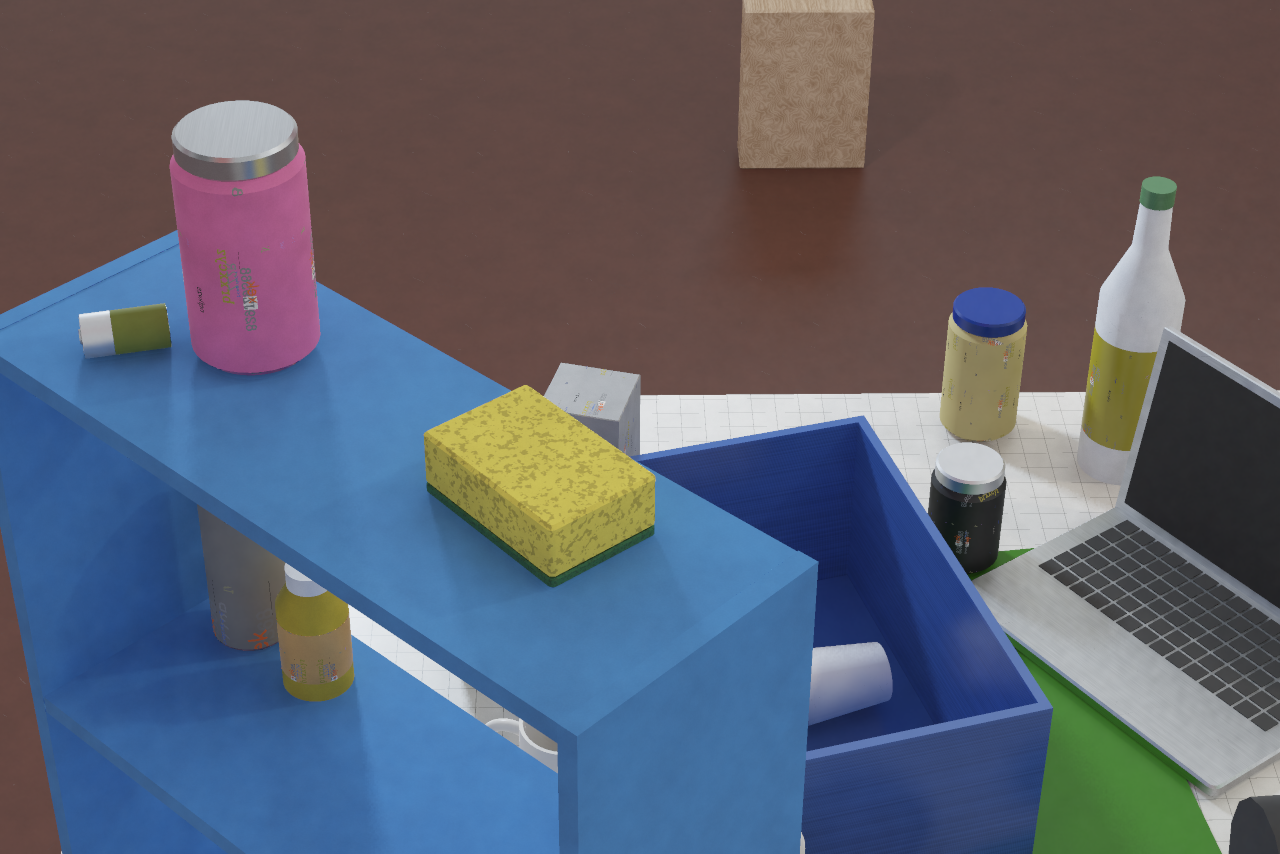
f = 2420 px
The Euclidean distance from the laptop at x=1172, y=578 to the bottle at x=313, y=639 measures 2.9 feet.
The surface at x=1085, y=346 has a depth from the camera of 12.4 feet.
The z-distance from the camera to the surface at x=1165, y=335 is 7.0 feet.
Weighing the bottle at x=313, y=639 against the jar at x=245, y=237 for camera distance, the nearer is the jar.
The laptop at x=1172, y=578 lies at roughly 7.0 feet from the camera.
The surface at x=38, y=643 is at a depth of 5.1 feet.
